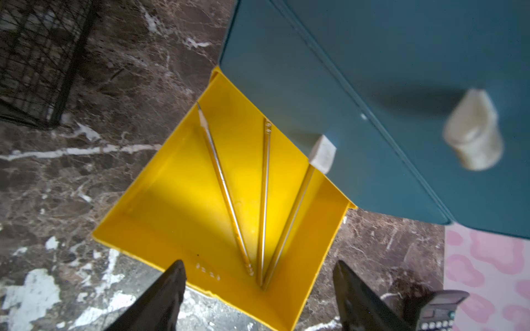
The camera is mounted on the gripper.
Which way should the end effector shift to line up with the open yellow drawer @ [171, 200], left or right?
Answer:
The answer is left.
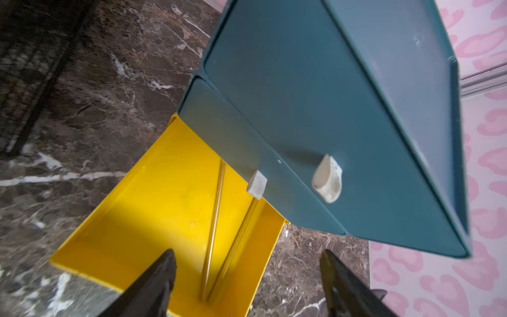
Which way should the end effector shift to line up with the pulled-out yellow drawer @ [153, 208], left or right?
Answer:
The answer is left.
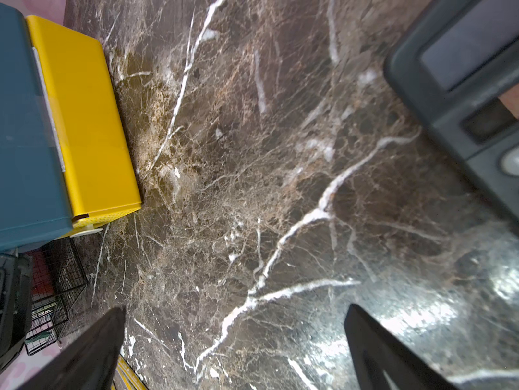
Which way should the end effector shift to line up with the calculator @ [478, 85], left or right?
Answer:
The answer is right.
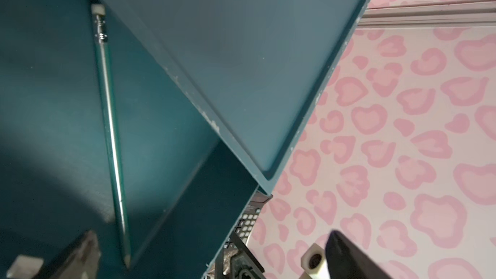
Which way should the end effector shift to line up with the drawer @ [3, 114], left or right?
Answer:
The answer is left.
